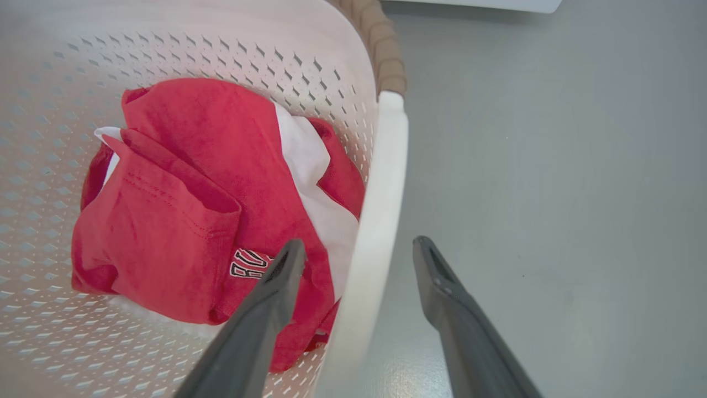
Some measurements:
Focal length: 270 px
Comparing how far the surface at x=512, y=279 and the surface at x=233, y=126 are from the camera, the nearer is the surface at x=233, y=126.
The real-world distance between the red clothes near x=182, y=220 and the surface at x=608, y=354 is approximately thirty-one centimetres.
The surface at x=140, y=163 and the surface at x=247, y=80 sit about eight centimetres from each other.
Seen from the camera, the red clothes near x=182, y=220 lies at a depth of sixteen centimetres.
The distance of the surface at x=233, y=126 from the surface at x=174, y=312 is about thirteen centimetres.
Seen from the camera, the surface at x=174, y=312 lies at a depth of seventeen centimetres.
